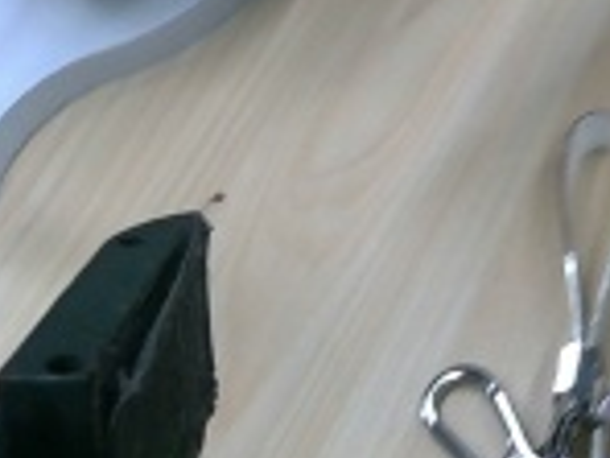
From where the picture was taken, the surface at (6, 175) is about 35 centimeters away.
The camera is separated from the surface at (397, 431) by 24 centimeters.
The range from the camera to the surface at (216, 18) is 35 centimeters.
